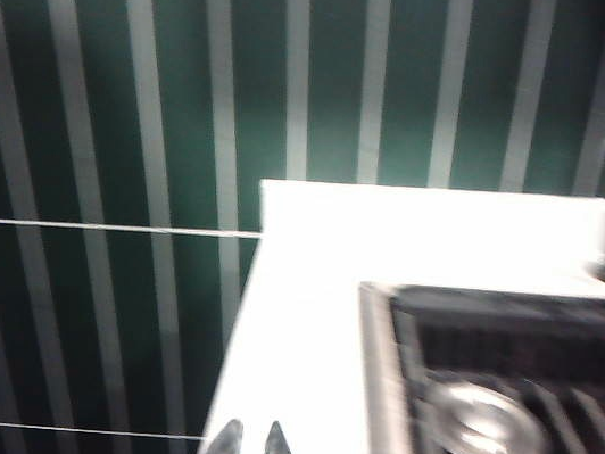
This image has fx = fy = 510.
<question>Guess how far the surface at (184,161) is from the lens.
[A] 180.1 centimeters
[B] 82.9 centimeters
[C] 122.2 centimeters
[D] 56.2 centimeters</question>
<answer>D</answer>
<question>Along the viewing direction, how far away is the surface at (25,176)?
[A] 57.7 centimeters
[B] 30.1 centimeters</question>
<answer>A</answer>
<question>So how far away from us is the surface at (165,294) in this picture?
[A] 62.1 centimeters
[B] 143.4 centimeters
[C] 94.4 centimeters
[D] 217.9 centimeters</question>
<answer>A</answer>
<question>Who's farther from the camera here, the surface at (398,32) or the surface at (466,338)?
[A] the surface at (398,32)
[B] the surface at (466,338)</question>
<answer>A</answer>
